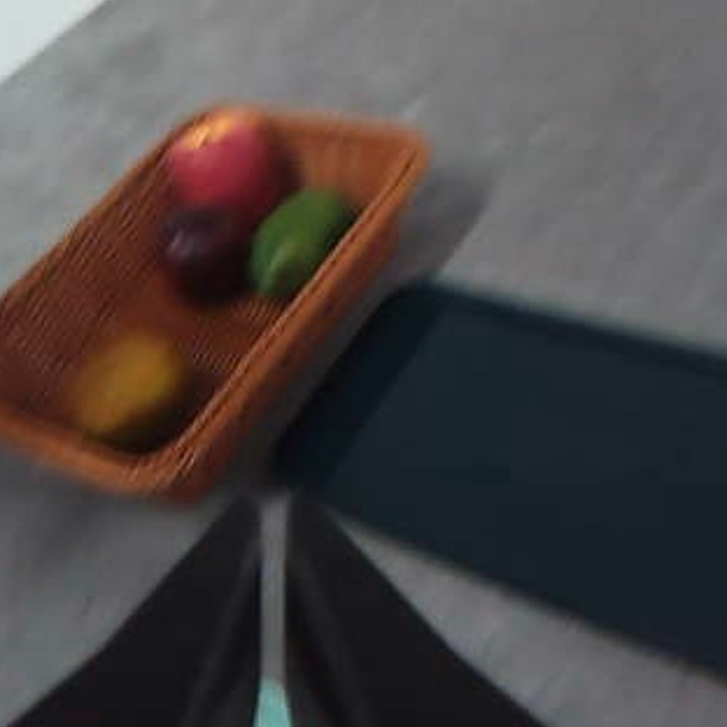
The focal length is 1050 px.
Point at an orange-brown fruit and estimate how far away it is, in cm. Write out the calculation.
Position in the image: (129, 385)
Edges: (82, 368), (180, 410)
Size in the image = √((180 - 82)² + (410 - 368)²) = 107 px
Actual size ≈ 5.9 cm
Depth = focal length × actual size / size in the image = 1050 × 5.9 / 107 = 57.9 cm
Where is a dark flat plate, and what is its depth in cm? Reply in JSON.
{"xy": [600, 476], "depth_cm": 49.1}
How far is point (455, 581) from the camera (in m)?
0.475
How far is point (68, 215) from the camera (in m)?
0.782
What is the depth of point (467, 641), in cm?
45.2
